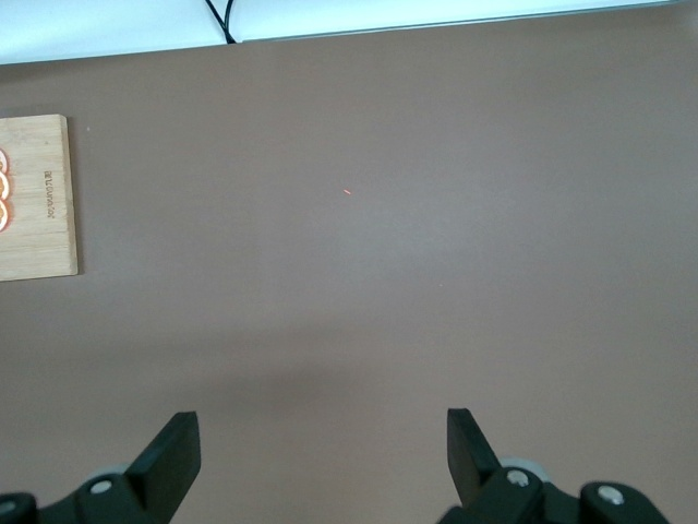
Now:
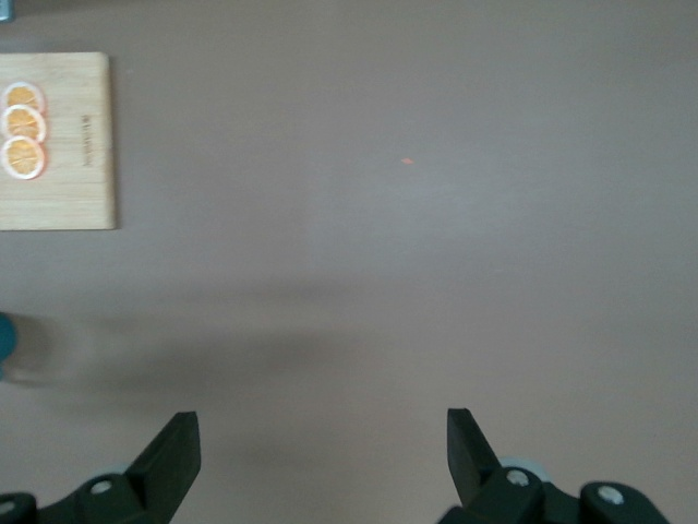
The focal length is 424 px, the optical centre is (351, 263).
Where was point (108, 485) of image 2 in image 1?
on the gripper
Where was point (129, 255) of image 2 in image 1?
[93, 298]
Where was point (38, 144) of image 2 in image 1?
[2, 201]
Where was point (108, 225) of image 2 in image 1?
[72, 271]
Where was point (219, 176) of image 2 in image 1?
[175, 218]
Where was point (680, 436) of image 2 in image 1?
[621, 426]
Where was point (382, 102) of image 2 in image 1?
[319, 141]
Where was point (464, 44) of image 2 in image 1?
[388, 85]
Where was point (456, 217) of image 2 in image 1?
[395, 239]
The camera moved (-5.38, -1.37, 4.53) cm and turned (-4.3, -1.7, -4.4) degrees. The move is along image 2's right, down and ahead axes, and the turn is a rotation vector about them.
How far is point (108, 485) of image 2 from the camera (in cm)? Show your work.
Match in image 1: it moves with the camera, so can't triangulate
Depth by eye ≈ 10.4 cm
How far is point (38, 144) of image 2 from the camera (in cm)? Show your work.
Match in image 1: (2, 201)
Lens distortion: small
Without the rotation = (2, 201) rotated by (4.3, 1.7, 4.4) degrees = (24, 144)
Shift in x = 24 − 38 = -14 px
Pixels from centre = 24 − 351 = -327 px
Depth = (focal length × move right − pixels from centre × move ahead) / shift = (424 × (-5.38) − (-327) × 4.53) / (-14) = (-2281.12 − (-1481.31)) / (-14) = -799.81 / (-14) = 57.1 cm
